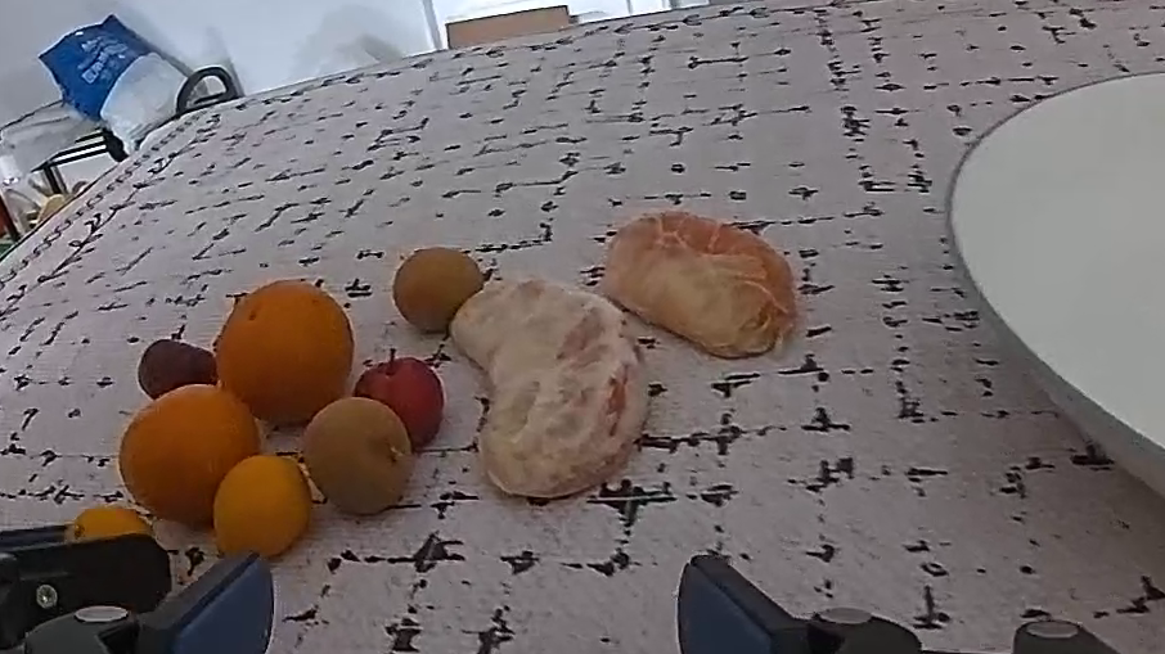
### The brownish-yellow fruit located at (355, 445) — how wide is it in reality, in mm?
I'd estimate 26 mm.

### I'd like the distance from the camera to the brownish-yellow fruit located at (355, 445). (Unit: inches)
The camera is 9.0 in from the brownish-yellow fruit located at (355, 445).

